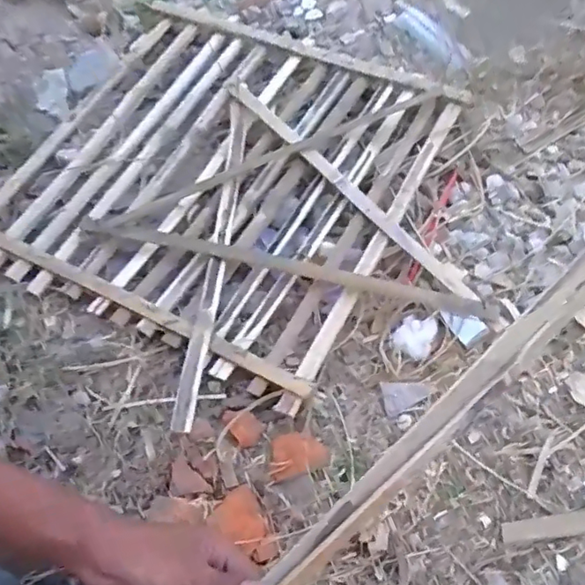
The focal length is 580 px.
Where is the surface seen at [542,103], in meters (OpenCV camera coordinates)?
(0.352, -0.255, 0.837)

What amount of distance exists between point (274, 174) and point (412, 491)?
1.442ft

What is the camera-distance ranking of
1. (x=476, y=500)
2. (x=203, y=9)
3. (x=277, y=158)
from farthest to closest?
(x=203, y=9) > (x=277, y=158) > (x=476, y=500)

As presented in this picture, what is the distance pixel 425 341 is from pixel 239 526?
0.959 feet

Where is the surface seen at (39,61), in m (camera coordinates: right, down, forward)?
(-0.380, -0.338, 1.016)

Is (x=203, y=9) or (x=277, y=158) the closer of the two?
(x=277, y=158)

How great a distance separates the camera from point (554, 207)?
0.751m

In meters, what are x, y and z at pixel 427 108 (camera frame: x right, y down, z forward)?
(0.185, -0.236, 0.815)

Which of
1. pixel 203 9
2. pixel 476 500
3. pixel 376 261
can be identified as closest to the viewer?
pixel 476 500

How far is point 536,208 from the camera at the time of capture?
759 millimetres

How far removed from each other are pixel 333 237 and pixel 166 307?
22.2cm

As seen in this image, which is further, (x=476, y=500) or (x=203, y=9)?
(x=203, y=9)

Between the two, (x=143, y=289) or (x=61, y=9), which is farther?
(x=61, y=9)

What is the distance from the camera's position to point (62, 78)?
0.928 meters

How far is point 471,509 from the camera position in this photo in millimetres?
543

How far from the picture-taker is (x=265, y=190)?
77.5 centimetres

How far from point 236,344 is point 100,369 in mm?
157

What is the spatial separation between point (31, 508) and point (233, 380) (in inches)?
11.63

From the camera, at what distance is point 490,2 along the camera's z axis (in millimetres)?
946

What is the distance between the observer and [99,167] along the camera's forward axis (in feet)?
2.682

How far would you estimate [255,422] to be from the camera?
609 millimetres

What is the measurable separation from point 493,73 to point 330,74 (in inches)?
8.91

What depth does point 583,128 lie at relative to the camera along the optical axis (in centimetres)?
81.2
